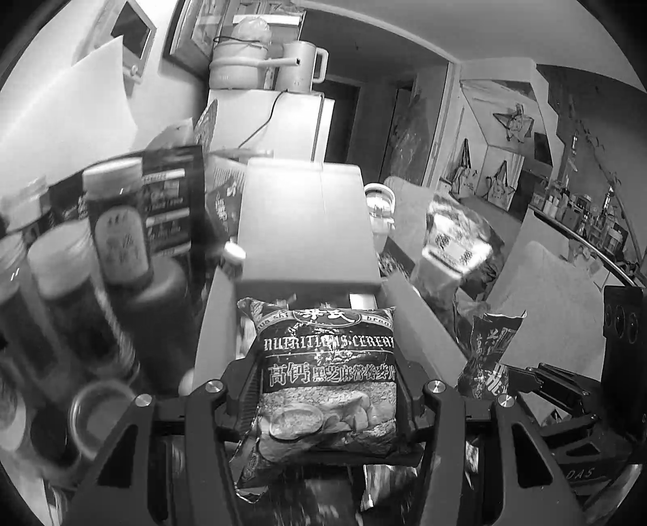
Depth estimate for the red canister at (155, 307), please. 198 millimeters.
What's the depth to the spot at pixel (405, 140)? 1912 millimeters.
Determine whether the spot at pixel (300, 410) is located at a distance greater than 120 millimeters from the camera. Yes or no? No.
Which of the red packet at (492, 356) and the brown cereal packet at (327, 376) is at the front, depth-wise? The brown cereal packet.
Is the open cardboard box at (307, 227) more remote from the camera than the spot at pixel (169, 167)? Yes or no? Yes.
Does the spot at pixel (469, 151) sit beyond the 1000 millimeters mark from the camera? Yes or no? Yes.
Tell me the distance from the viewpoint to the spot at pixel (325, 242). 398 millimeters.
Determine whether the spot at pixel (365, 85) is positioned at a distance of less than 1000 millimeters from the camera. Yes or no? No.
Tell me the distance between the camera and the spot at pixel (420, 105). 1785 millimeters.
